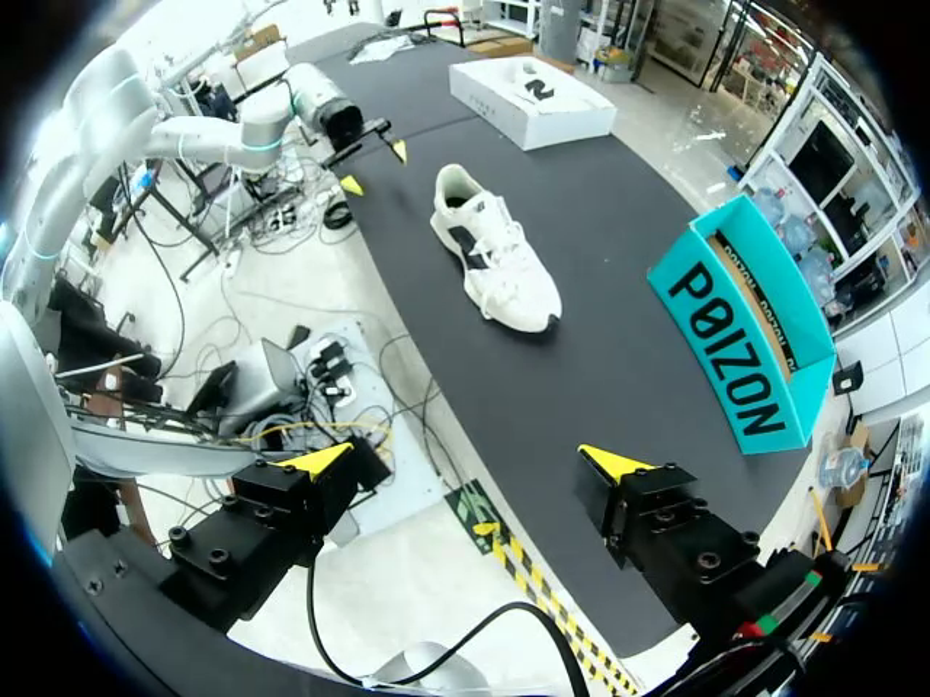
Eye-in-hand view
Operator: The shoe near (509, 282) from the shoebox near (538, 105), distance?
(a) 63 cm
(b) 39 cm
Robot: (a) 63 cm
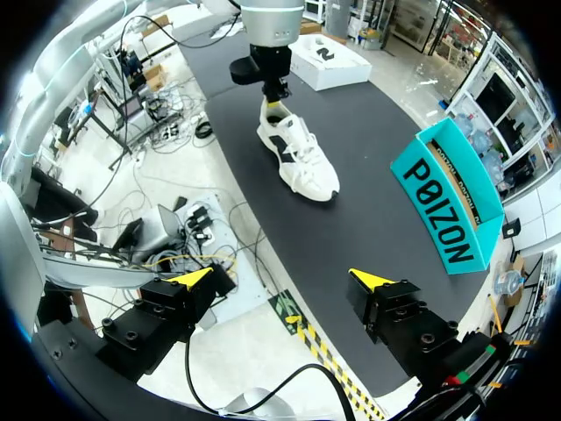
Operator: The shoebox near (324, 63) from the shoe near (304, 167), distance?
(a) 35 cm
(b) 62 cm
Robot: (b) 62 cm
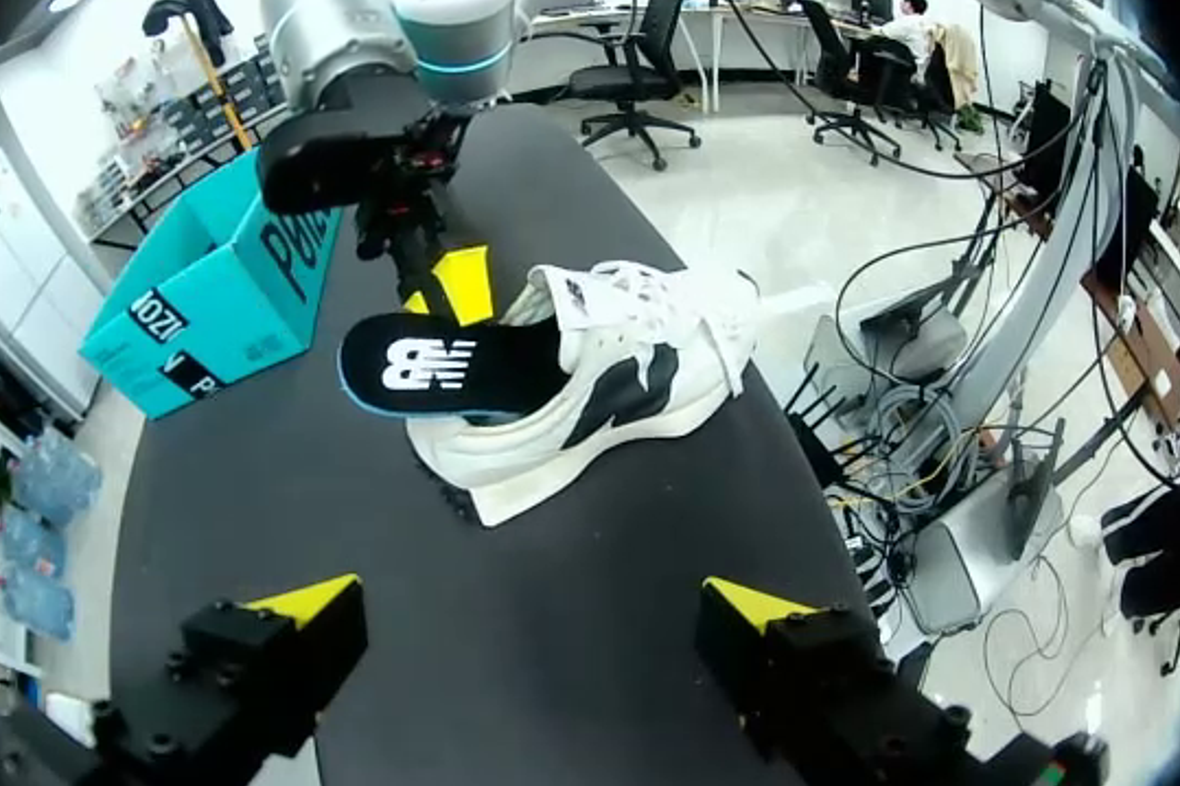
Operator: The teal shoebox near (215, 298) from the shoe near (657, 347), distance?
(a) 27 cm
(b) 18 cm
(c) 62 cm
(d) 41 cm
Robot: (d) 41 cm
